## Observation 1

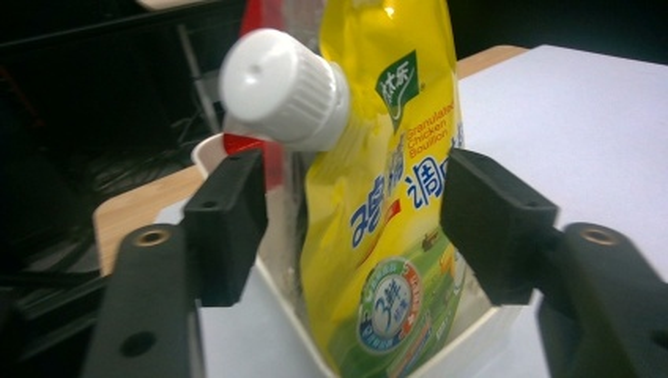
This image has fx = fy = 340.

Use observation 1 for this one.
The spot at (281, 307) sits 25.9 cm from the camera.
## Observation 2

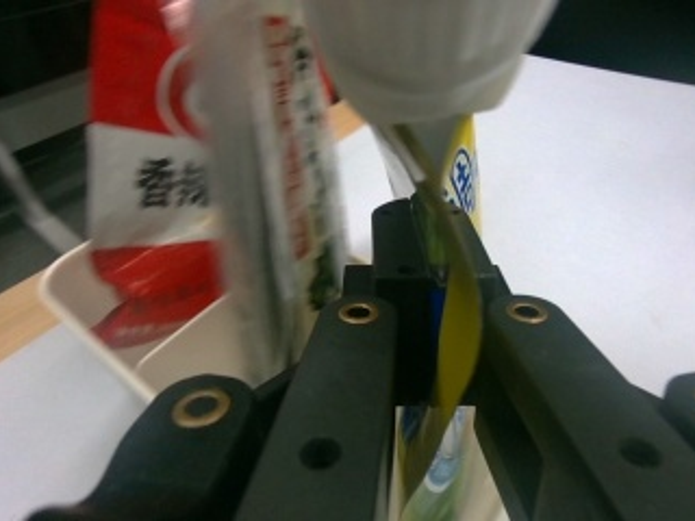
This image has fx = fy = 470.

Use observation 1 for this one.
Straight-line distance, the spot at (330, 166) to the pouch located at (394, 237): 4.8 cm.
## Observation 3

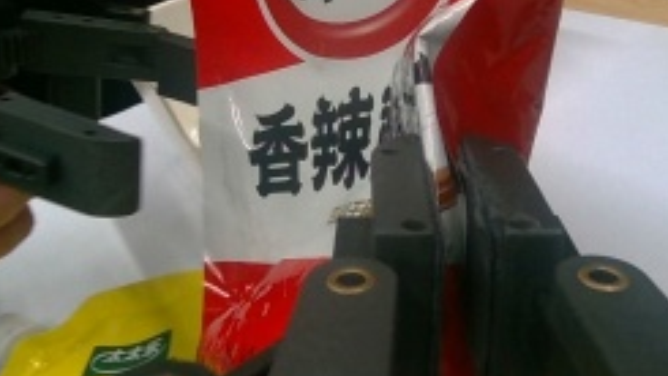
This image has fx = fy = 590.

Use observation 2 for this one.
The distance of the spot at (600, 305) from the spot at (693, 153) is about 26.2 cm.
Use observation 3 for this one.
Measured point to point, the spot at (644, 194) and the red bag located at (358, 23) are 17.7 cm apart.
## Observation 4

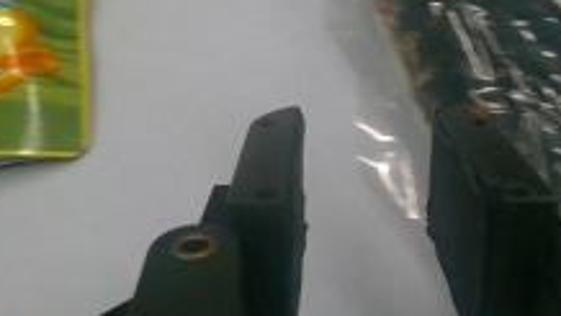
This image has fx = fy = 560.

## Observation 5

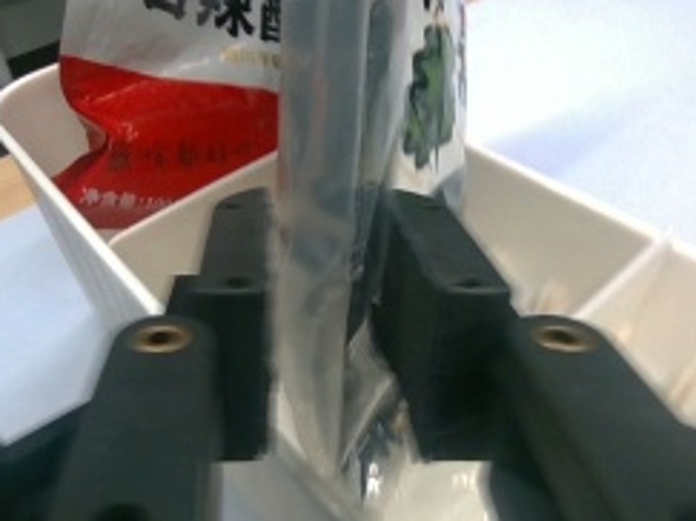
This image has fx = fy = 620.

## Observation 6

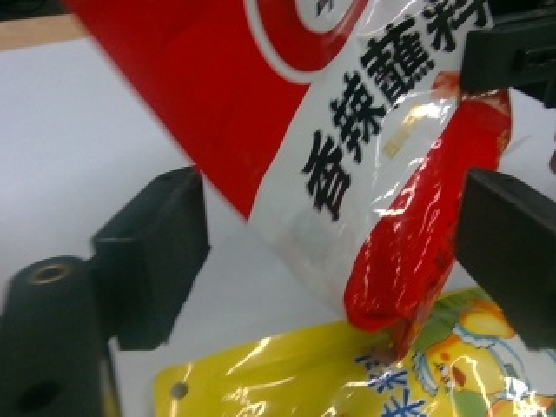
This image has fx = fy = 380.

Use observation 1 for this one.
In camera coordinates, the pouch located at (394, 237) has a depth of 14.7 cm.
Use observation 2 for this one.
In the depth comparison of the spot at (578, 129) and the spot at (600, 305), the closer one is the spot at (600, 305).
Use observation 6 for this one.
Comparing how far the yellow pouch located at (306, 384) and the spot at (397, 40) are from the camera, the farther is the yellow pouch located at (306, 384).
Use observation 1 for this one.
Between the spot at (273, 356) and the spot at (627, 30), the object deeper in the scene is the spot at (627, 30).
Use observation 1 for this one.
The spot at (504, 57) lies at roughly 65.3 cm from the camera.
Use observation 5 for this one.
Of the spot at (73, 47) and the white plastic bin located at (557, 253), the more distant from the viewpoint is the white plastic bin located at (557, 253).
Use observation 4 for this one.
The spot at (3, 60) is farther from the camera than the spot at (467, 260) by 11.3 cm.
